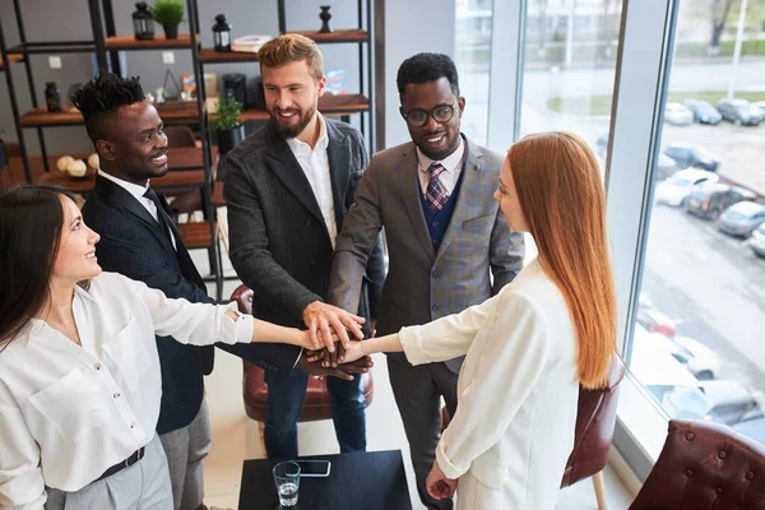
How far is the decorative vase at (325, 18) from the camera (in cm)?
447.9
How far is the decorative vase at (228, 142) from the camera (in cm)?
500.8
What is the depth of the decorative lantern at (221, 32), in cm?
441.4
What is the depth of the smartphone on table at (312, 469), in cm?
230.3
